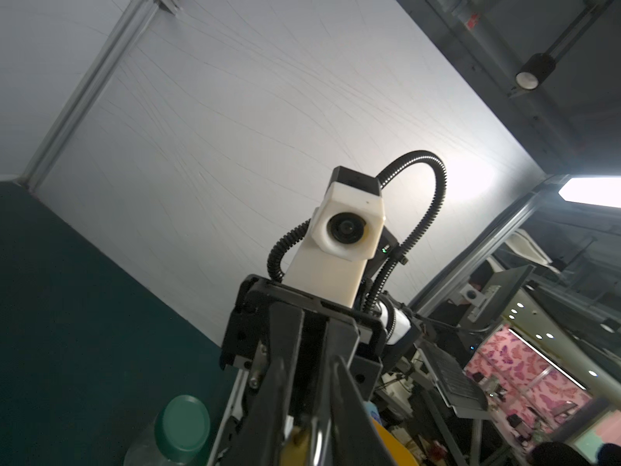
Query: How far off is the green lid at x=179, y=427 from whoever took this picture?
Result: About 39.9 centimetres
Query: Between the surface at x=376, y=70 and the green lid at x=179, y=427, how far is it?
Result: About 79.3 centimetres
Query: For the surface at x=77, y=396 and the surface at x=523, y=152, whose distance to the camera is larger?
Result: The surface at x=523, y=152
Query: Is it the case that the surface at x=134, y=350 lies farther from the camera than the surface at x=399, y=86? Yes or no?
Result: No
